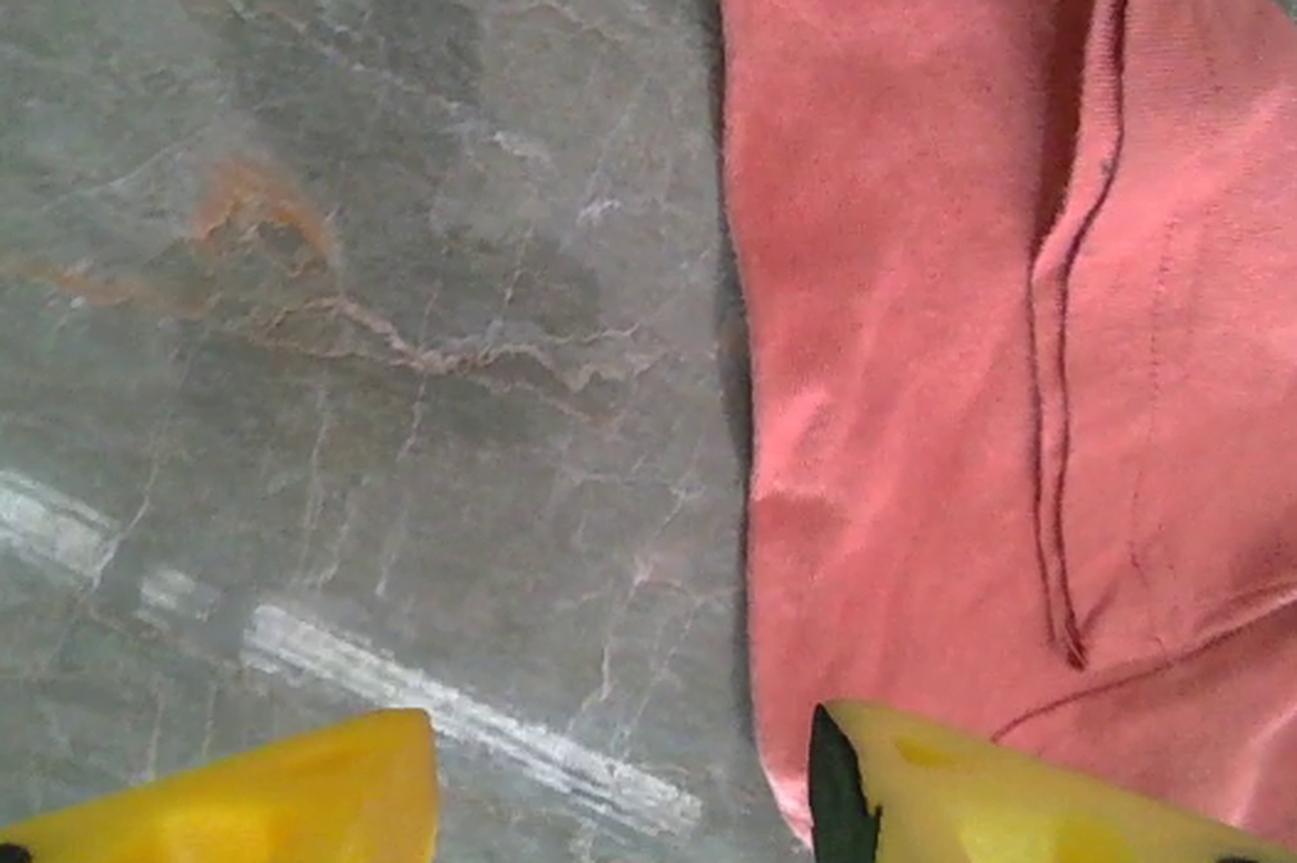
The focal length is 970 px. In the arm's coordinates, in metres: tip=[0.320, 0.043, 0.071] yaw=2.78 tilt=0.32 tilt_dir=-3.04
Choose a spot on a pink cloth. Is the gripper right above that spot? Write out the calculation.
Pink cloth: pixel (1073, 220)
Where the gripper would land: (512, 510)
Gap right in the picture ≈ 0.085 m
Gap up in the picture ≈ 0.041 m
Picture right, in the arm's axes = (cos(yaw), sin(yaw)) = (cos(2.78), sin(2.78)) = (-0.935, 0.354)
Picture up, in the arm's axes = (-sin(yaw), cos(yaw)) = (-0.354, -0.935)
Move = gap right × picture right + gap up × picture up = 0.085 × (-0.935, 0.354) + 0.041 × (-0.354, -0.935) = (-0.094, -0.008) m
Target = tip + move = (0.320, 0.043) + (-0.094, -0.008) = (0.226, 0.035) m
Distance to move = √((-0.094)² + (-0.008)²) = 0.094 m
Lined up (within 0.02 m)? 0.094 ≥ 0.02, so no
